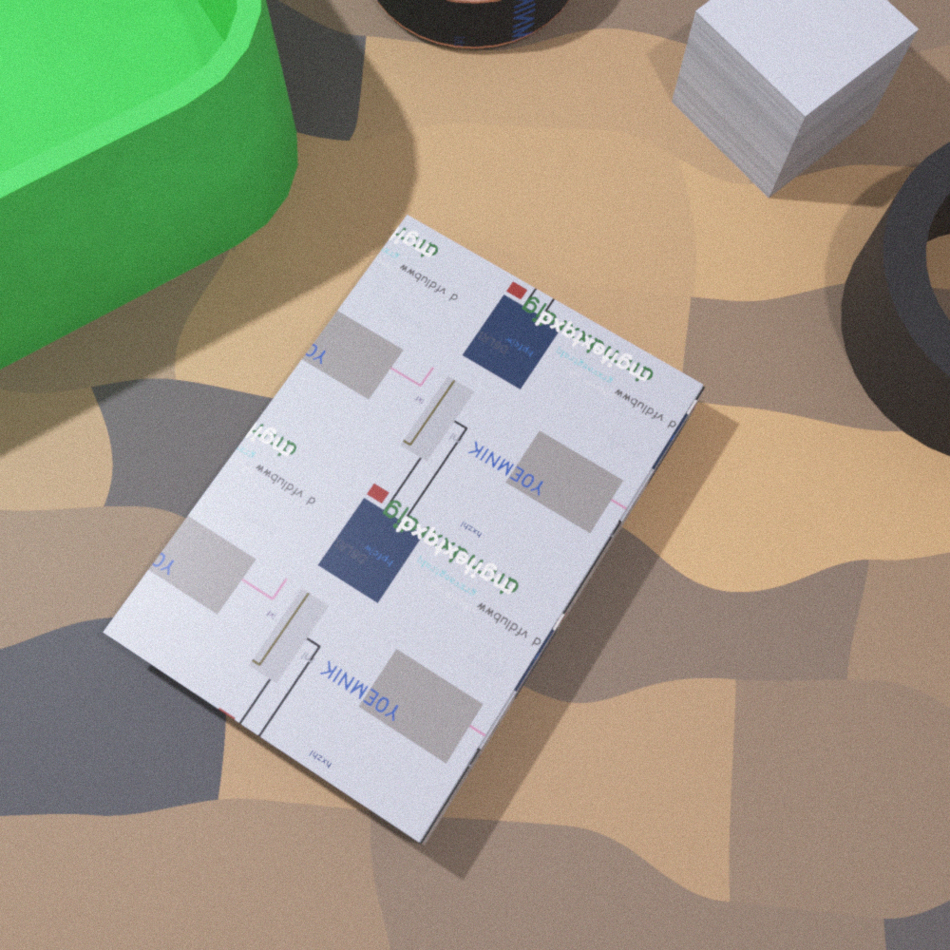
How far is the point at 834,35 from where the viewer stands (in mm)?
422

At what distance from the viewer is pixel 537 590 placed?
394 mm

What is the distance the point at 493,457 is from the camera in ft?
1.336

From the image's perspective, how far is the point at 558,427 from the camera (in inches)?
16.16

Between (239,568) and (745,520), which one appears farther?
(745,520)

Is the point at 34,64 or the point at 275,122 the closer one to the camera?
the point at 275,122

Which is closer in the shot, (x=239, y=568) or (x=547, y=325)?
(x=239, y=568)

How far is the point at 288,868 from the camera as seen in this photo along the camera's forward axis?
392mm

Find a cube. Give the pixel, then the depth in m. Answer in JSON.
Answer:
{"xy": [788, 78], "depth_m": 0.417}

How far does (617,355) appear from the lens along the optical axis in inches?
16.46

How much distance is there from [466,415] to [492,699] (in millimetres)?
92

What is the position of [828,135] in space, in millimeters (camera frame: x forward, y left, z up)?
(451, -126, 121)

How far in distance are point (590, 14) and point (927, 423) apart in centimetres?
20.3

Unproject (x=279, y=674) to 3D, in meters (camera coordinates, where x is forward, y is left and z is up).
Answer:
(0.386, 0.060, -0.061)

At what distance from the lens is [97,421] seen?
17.14 inches

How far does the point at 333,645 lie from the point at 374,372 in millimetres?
91

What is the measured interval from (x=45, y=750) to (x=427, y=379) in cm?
17.1

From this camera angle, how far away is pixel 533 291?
42.5 centimetres
